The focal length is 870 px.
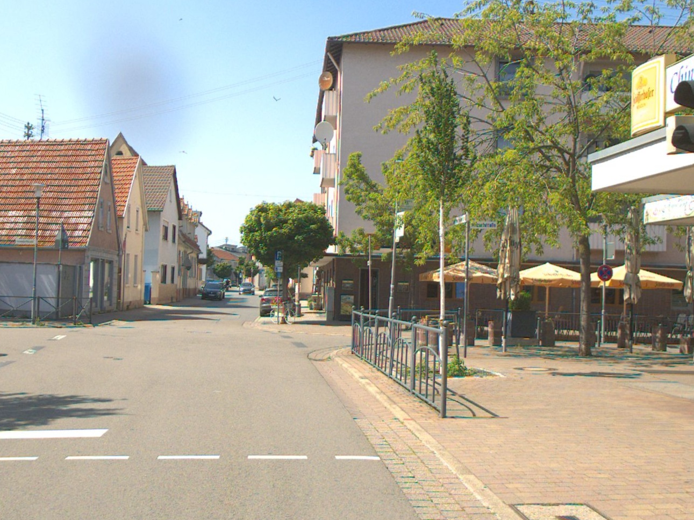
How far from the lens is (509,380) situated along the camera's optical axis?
44.0ft

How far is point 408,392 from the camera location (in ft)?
39.1

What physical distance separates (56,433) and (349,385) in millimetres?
5899

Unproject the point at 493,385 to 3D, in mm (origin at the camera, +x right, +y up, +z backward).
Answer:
(2089, -1722, -12596)

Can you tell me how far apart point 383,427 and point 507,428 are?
4.19ft

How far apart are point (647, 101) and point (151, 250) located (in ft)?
157

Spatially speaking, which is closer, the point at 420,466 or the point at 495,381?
the point at 420,466

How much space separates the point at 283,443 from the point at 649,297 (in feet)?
116

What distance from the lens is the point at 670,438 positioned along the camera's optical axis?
8.38m

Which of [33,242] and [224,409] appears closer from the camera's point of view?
[224,409]

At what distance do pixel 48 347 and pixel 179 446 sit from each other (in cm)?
1350

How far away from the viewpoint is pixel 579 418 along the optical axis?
958 centimetres

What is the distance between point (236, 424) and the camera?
9173 mm

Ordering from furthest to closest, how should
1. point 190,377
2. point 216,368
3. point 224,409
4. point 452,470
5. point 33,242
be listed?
1. point 33,242
2. point 216,368
3. point 190,377
4. point 224,409
5. point 452,470

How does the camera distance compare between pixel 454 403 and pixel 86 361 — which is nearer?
pixel 454 403

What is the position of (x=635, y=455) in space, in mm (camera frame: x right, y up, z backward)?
(2454, -1593, -7560)

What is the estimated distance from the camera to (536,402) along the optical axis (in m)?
10.9

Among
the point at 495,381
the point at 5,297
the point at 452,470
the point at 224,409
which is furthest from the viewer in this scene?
the point at 5,297

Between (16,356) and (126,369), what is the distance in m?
4.24

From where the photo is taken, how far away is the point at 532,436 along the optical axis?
28.0 feet

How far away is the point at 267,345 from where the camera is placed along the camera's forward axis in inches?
871

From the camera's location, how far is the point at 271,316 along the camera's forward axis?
1494 inches

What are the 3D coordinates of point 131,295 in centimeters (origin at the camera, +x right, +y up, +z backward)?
(-1156, -182, -4602)
